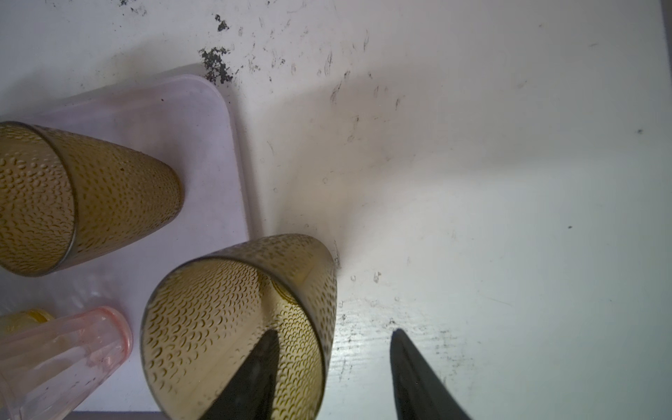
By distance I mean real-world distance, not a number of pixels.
The spot at (x=152, y=358) and the spot at (x=319, y=397): distance? Round it. -> 7 centimeters.
How far off is the spot at (x=110, y=50) from whoever took this picture? Round it. -> 19 centimeters.
How far from the camera would you say the spot at (x=223, y=155) is? Round it. -> 18 centimeters.
How much depth separates the spot at (x=78, y=158) from the spot at (x=478, y=162)? Round it. -> 4 centimeters.
Any idea how far the spot at (x=78, y=158) is from the spot at (x=478, y=162)? Round it. -> 23 centimeters.
Camera distance of the spot at (x=425, y=142)? Round it. -> 16 centimeters.
The spot at (x=152, y=358) — depth? Round it. -> 10 centimeters.
Please determine how far apart the spot at (x=425, y=142) and the spot at (x=223, y=155) are. Round it. -> 15 centimeters.
